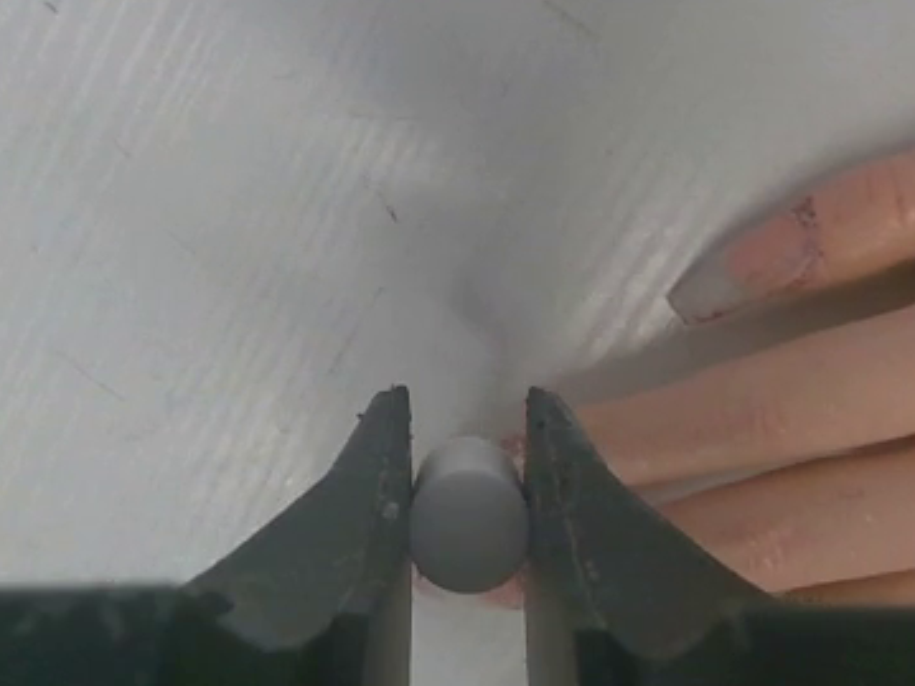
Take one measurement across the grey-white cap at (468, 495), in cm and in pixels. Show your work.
True size ≈ 1.9 cm
Endpoints: (468, 438), (468, 593)
Size in the image = 593 - 438 = 155 px
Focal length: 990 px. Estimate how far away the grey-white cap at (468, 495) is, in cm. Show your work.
Distance = focal length * true size / size in the image = 990 * 1.9 / 155 = 12.1 cm
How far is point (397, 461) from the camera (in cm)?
11.3
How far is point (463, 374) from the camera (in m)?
0.172
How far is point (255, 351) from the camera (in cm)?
17.1
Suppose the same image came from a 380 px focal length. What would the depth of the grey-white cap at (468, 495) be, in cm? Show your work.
Distance = focal length * true size / size in the image = 380 * 1.9 / 155 = 4.7 cm
